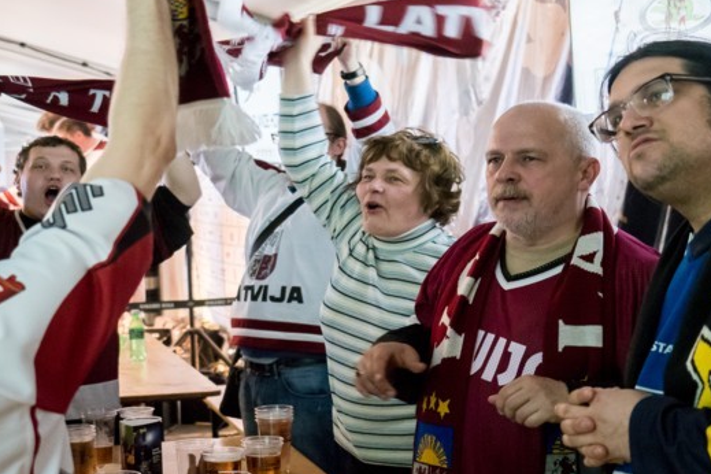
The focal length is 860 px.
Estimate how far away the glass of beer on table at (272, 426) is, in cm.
227.5
